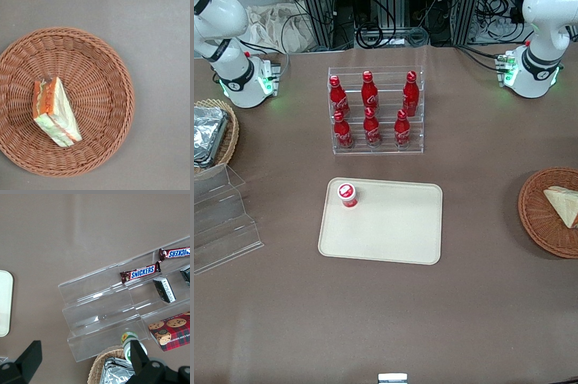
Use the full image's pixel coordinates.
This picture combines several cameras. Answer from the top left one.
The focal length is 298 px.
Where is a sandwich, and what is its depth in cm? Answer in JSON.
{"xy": [57, 112], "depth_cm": 51.5}
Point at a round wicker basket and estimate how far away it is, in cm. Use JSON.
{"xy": [9, 95], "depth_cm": 61.2}
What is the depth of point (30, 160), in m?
0.608
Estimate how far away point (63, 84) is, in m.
0.602
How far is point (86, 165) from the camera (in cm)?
60.1
